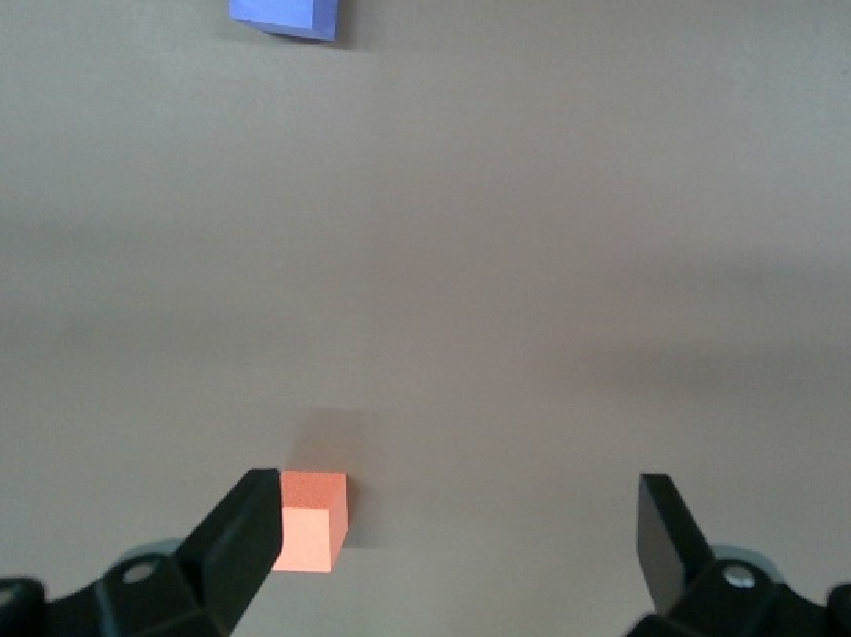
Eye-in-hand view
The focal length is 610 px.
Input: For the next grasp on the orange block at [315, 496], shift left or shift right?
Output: left
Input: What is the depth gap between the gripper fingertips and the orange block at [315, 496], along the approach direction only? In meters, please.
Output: 0.359 meters
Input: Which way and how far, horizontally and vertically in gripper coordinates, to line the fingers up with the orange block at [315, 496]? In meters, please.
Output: left 0.156 meters, down 0.192 meters
